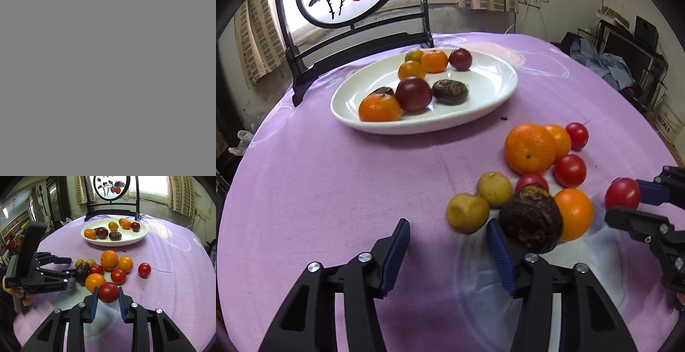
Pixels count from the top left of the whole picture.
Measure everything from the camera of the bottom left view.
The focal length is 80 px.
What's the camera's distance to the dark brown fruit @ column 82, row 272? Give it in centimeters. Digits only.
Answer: 14.8
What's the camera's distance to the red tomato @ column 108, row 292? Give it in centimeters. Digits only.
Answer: 10.1
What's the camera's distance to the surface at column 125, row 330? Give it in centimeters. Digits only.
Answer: 10.5
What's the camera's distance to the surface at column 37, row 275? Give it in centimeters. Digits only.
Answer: 9.5
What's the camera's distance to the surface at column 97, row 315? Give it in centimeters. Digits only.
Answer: 12.9
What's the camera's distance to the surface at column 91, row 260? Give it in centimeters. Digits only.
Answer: 19.5
